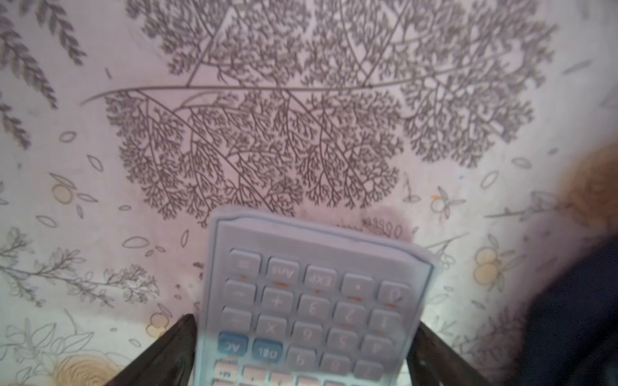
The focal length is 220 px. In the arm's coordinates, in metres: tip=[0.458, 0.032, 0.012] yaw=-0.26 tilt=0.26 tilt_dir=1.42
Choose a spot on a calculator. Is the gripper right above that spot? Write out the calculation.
Calculator: at (311, 300)
Spot straight below the gripper: (298, 327)
Gap right in the picture ~ 0.005 m
Gap up in the picture ~ 0.022 m
Picture right, in the arm's axes = (cos(yaw), sin(yaw)) = (cos(-0.26), sin(-0.26)) = (0.966, -0.257)
Picture up, in the arm's axes = (-sin(yaw), cos(yaw)) = (0.257, 0.966)
Move = gap right * picture right + gap up * picture up = 0.005 * (0.966, -0.257) + 0.022 * (0.257, 0.966) = (0.010, 0.020) m
Target = tip + move = (0.458, 0.032) + (0.010, 0.020) = (0.468, 0.052) m
Distance to move = sqrt(0.010**2 + 0.020**2) = 0.022 m
Lined up (within 0.02 m)? 0.022 >= 0.02, so no
